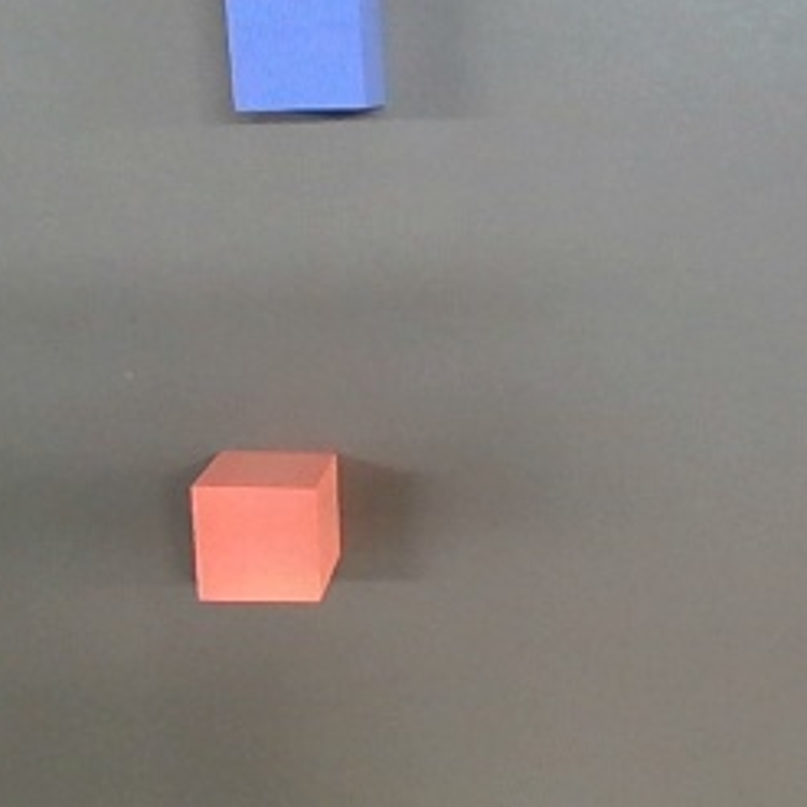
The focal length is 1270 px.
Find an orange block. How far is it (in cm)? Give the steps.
Pixel: (266, 508)
Edges: (266, 452), (266, 599)
Apparent size = 599 - 452 = 147 px
Actual size ~ 7.5 cm
Distance = focal length * actual size / apparent size = 1270 * 7.5 / 147 = 64.8 cm
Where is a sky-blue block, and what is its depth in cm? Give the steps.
Pixel: (302, 31)
Edges: (230, 43), (381, 39)
Apparent size = sqrt((381 - 230)**2 + (43 - 39)**2) = 151 px
Actual size ~ 6.6 cm
Distance = focal length * actual size / apparent size = 1270 * 6.6 / 151 = 55.5 cm
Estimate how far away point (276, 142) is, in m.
0.63
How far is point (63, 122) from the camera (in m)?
0.63
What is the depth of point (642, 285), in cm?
64.8
